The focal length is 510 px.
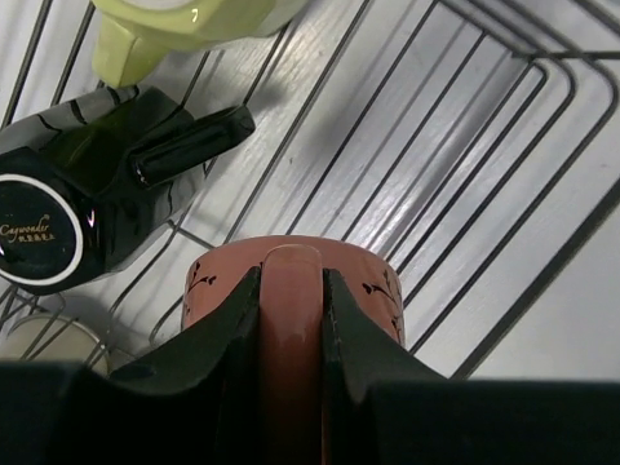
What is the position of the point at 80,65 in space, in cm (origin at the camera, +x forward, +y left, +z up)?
(30.3, 13.9, 10.1)

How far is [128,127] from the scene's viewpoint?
0.738 feet

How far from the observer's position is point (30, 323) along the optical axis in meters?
0.342

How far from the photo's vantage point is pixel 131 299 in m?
0.367

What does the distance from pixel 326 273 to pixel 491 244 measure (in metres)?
0.221

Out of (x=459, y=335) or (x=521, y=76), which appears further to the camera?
(x=459, y=335)

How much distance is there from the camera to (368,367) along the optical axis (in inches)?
3.07

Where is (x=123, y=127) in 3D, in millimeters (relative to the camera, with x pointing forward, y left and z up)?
(223, 82, 47)

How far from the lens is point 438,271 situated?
0.338 metres

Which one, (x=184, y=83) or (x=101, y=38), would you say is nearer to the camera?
(x=101, y=38)

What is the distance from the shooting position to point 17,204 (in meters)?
0.191

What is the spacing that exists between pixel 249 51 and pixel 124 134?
0.344ft

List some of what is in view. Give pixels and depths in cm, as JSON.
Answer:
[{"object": "pink patterned cup", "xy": [293, 292], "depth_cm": 11.1}, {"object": "black mug", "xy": [74, 208], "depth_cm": 19.0}]

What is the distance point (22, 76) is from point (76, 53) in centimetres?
3.9

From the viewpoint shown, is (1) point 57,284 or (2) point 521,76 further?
(2) point 521,76

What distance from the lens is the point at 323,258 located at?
0.162m

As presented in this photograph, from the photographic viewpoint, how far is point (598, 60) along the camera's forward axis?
26.8 cm

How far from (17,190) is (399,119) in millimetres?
203
